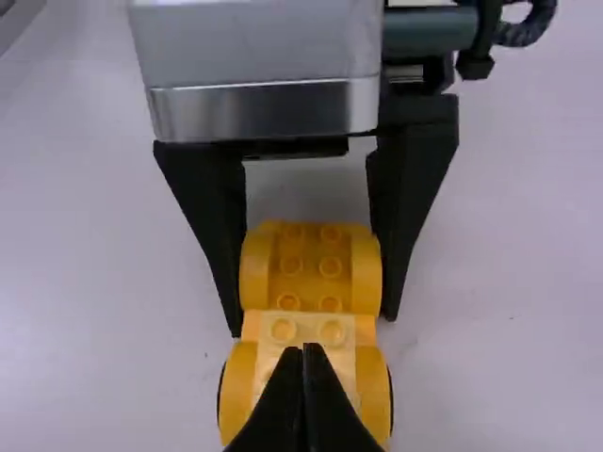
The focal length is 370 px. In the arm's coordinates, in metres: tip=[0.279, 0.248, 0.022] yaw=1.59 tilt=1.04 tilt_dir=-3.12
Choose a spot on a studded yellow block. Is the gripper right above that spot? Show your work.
Studded yellow block: at (308, 275)
Where the gripper would land: (307, 404)
Error right in the image ≈ 0.002 m
Error up in the image ≈ 0.039 m
Image right, in the arm's axes = (cos(yaw), sin(yaw)) = (cos(1.59), sin(1.59)) = (-0.019, 1.000)
Image up, in the arm's axes = (-sin(yaw), cos(yaw)) = (-1.000, -0.019)
Move = error right × image right + error up × image up = 0.002 × (-0.019, 1.000) + 0.039 × (-1.000, -0.019) = (-0.039, 0.001) m
Target = tip + move = (0.279, 0.248) + (-0.039, 0.001) = (0.240, 0.249) m
Distance to move = √((-0.039)² + 0.001²) = 0.039 m
Lined up (within 0.02 m)? 0.039 ≥ 0.02, so no
